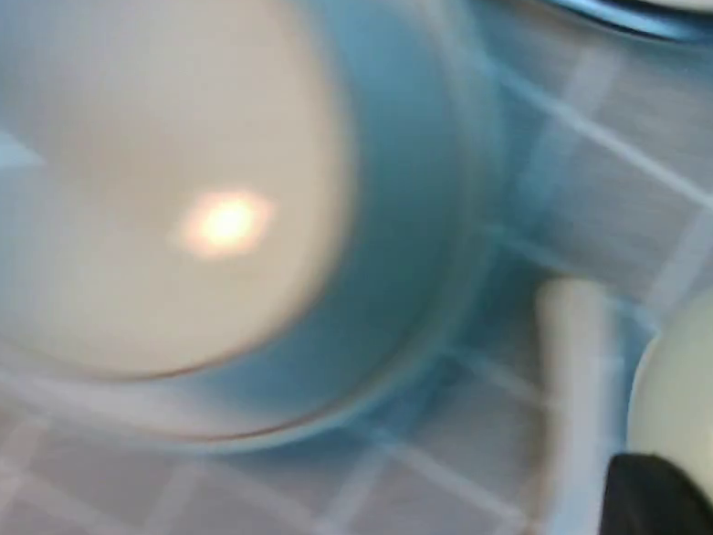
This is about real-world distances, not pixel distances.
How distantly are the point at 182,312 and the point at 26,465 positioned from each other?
3.44 inches

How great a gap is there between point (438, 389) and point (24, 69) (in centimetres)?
14.5

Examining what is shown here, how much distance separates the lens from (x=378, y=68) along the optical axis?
0.698ft

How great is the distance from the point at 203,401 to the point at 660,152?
147 millimetres

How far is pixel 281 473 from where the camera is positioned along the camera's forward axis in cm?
25.9

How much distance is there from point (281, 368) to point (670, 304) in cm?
11.5

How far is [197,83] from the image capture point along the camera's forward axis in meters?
0.22

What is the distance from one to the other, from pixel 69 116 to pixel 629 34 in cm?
15.0

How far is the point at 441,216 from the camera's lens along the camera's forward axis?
221 mm

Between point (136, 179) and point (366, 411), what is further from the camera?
point (366, 411)

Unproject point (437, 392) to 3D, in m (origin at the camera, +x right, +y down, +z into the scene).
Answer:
(0.025, 0.038, 0.250)

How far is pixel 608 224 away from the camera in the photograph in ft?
0.77

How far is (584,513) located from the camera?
10.19 inches

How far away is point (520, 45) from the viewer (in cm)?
22.3

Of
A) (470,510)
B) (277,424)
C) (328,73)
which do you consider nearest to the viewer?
(328,73)

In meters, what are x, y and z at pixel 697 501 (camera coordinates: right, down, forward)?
(0.042, 0.029, 0.100)

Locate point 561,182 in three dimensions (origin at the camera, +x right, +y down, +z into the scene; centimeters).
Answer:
(5.8, -2.4, 23.3)

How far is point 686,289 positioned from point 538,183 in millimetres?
55

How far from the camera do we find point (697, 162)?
230mm

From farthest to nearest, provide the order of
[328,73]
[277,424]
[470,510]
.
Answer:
[470,510] > [277,424] > [328,73]

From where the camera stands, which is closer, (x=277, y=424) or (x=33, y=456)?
(x=277, y=424)

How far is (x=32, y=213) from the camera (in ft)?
0.75

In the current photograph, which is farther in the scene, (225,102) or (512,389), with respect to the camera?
(512,389)
